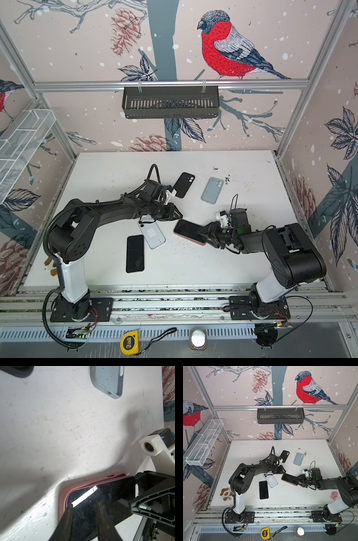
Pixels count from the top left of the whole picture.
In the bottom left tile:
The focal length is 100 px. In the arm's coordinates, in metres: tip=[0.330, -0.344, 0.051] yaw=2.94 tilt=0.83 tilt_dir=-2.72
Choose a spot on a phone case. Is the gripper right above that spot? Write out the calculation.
Phone case: pixel (62, 502)
Going straight down, the gripper lands at: (67, 497)
Error right in the image ≈ -0.005 m
Error up in the image ≈ -0.004 m
Image right, in the arm's axes = (cos(yaw), sin(yaw)) = (cos(2.94), sin(2.94)) = (-0.980, 0.200)
Image up, in the arm's axes = (-sin(yaw), cos(yaw)) = (-0.200, -0.980)
Move = error right * image right + error up * image up = -0.005 * (-0.980, 0.200) + (-0.004) * (-0.200, -0.980) = (0.006, 0.003) m
Goal = tip + move = (0.330, -0.344) + (0.006, 0.003) = (0.336, -0.341) m
Length of the move = sqrt(0.006^2 + 0.003^2) = 0.007 m
Lined up (within 0.02 m)? 0.007 < 0.02, so yes
